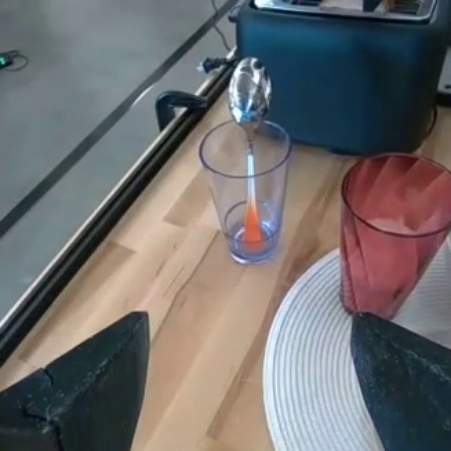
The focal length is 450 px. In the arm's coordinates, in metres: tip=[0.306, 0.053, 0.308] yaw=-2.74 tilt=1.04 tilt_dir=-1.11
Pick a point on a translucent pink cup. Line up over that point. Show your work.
Translucent pink cup: pixel (402, 191)
Where the gripper would land: below the picture
Gap right in the picture ≈ 0.135 m
Gap up in the picture ≈ 0.229 m
Picture right, in the arm's axes = (cos(yaw), sin(yaw)) = (cos(-2.74), sin(-2.74)) = (-0.920, -0.391)
Picture up, in the arm's axes = (-sin(yaw), cos(yaw)) = (0.391, -0.920)
Move = gap right × picture right + gap up × picture up = 0.135 × (-0.920, -0.391) + 0.229 × (0.391, -0.920) = (-0.035, -0.263) m
New position = tip + move = (0.306, 0.053) + (-0.035, -0.263) = (0.271, -0.210) m
Length of the move = √((-0.035)² + (-0.263)²) = 0.265 m
Lined up to begin with (within 0.02 m)? 0.265 ≥ 0.02, so no
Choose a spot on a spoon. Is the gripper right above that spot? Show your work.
Spoon: pixel (251, 83)
Where the gripper would land: below the picture
Gap right in the picture ≈ 0.016 m
Gap up in the picture ≈ 0.349 m
Picture right, in the arm's axes = (cos(yaw), sin(yaw)) = (cos(-2.74), sin(-2.74)) = (-0.920, -0.391)
Picture up, in the arm's axes = (-sin(yaw), cos(yaw)) = (0.391, -0.920)
Move = gap right × picture right + gap up × picture up = 0.016 × (-0.920, -0.391) + 0.349 × (0.391, -0.920) = (0.122, -0.327) m
New position = tip + move = (0.306, 0.053) + (0.122, -0.327) = (0.428, -0.274) m
Length of the move = √(0.122² + (-0.327)²) = 0.349 m
Lined up (within 0.02 m)? 0.349 ≥ 0.02, so no
